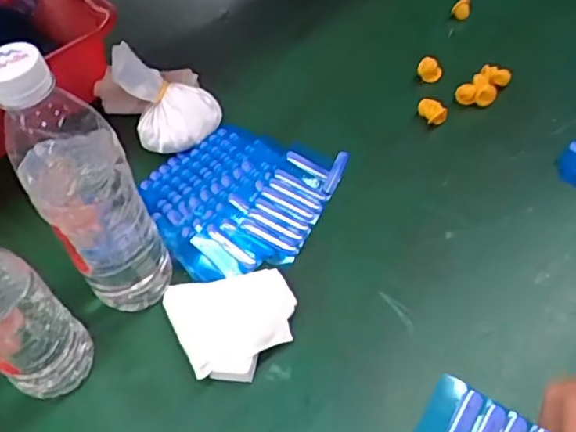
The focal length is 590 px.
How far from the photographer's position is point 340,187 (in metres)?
0.52

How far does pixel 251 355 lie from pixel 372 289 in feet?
0.35

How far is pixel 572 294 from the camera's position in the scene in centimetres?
44.5

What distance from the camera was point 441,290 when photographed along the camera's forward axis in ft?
1.48

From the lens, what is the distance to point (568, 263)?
0.46 meters

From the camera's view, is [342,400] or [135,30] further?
[135,30]

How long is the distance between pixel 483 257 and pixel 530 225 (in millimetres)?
54

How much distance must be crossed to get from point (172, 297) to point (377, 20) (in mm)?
382

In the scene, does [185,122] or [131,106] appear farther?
[131,106]

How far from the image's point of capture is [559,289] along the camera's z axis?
450mm

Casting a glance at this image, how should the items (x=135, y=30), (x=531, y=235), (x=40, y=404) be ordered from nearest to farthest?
1. (x=40, y=404)
2. (x=531, y=235)
3. (x=135, y=30)

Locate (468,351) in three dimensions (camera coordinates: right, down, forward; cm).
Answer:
(13.0, 9.7, 42.3)

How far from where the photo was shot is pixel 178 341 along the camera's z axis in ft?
1.43

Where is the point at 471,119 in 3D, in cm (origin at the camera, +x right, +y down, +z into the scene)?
(17.5, -9.2, 56.1)

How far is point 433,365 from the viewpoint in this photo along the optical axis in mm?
419

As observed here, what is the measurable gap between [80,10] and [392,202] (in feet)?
1.20

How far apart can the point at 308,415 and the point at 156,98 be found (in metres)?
0.30

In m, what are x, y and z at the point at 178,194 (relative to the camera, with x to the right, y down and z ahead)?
(-0.094, -0.019, 0.507)

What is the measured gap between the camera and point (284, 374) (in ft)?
1.39

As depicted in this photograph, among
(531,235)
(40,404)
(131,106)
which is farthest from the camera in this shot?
(131,106)

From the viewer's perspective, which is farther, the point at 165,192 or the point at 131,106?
the point at 131,106

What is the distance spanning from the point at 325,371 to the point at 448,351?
3.54 inches

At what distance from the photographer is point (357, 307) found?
44.7cm
